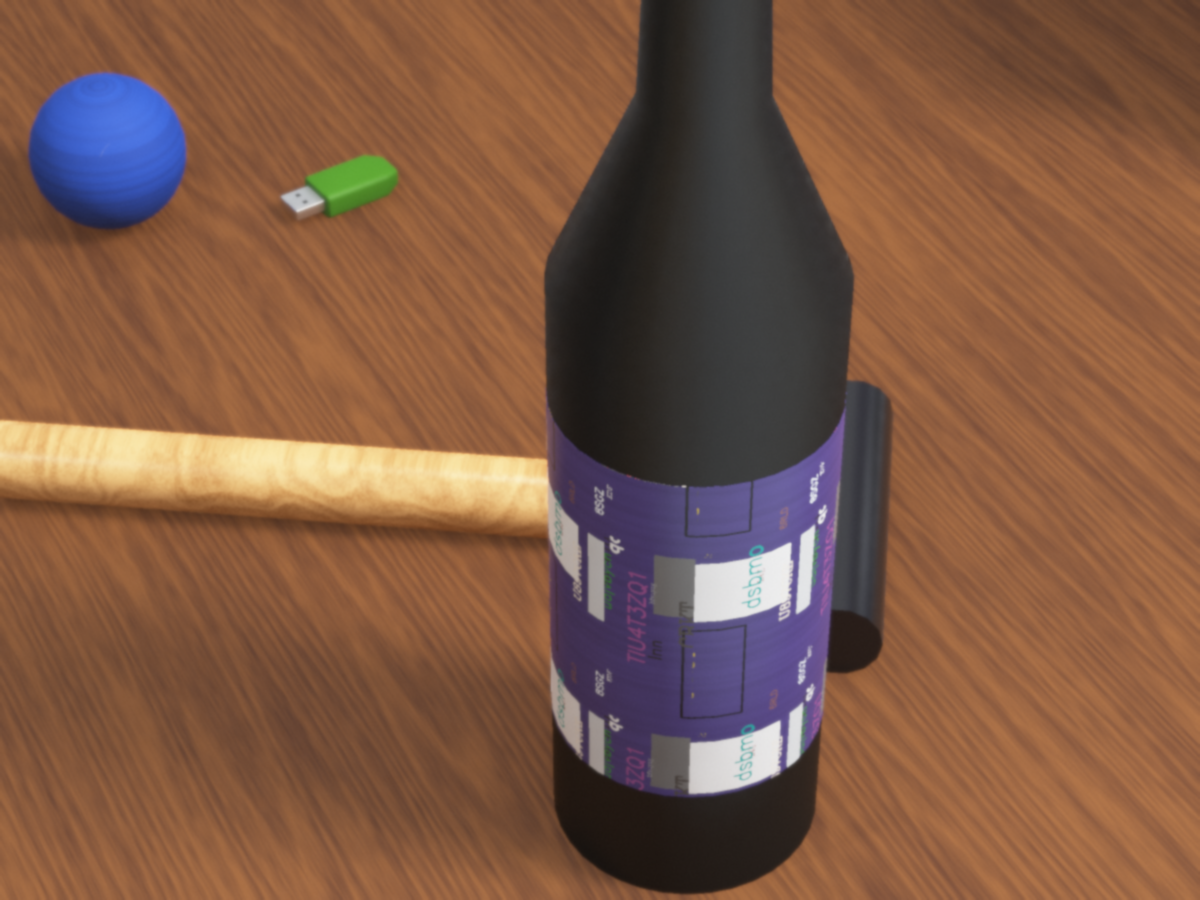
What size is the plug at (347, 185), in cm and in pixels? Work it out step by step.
Real size ≈ 4.5 cm
Opposite edges: (285, 209), (394, 168)
Size in pixels = √((394 - 285)² + (209 - 168)²) = 116 px
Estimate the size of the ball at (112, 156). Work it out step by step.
Real size ≈ 5.6 cm
Opposite edges: (51, 95), (162, 207)
Size in pixels = √((162 - 51)² + (207 - 95)²) = 158 px
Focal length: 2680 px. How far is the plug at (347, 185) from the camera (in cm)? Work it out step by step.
Distance = focal length × real size / size in pixels = 2680 × 4.5 / 116 = 104.0 cm
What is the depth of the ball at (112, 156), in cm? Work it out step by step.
Distance = focal length × real size / size in pixels = 2680 × 5.6 / 158 = 95.0 cm
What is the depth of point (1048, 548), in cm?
85.6
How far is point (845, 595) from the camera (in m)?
0.801
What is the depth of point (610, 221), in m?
0.627
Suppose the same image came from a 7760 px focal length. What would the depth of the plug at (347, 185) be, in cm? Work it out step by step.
Distance = focal length × real size / size in pixels = 7760 × 4.5 / 116 = 301.0 cm
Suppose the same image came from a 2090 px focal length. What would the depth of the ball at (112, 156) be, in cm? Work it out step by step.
Distance = focal length × real size / size in pixels = 2090 × 5.6 / 158 = 74.1 cm
